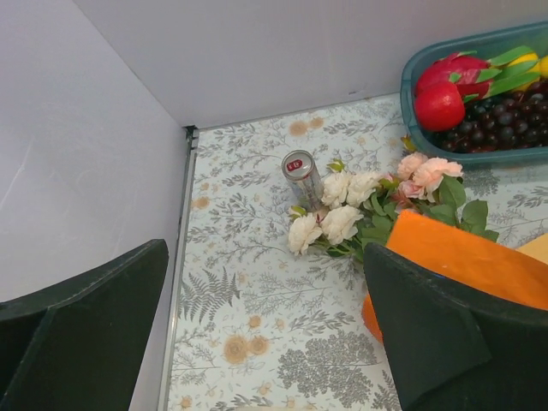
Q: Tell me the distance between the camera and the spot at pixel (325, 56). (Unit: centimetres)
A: 62.8
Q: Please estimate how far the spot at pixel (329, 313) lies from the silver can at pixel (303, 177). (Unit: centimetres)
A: 22.6
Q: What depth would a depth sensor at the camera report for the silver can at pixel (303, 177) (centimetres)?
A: 51.3
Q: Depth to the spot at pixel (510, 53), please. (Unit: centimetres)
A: 56.3
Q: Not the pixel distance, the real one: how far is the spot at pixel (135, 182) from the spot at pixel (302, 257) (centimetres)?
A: 33.5
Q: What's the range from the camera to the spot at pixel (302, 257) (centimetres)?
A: 59.9
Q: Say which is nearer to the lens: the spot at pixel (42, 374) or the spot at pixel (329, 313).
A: spot at pixel (42, 374)
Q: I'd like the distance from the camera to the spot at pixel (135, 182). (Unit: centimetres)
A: 62.0
